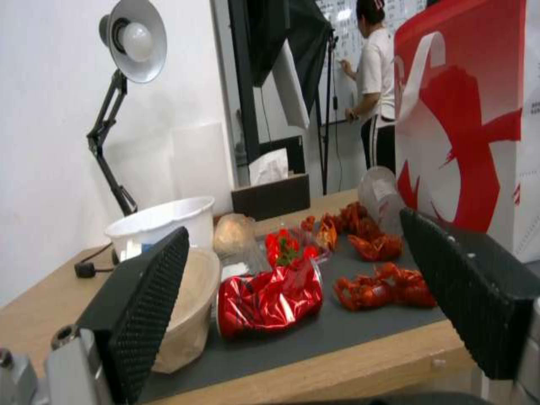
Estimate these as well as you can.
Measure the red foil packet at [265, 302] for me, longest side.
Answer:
Around 0.126m, longest side.
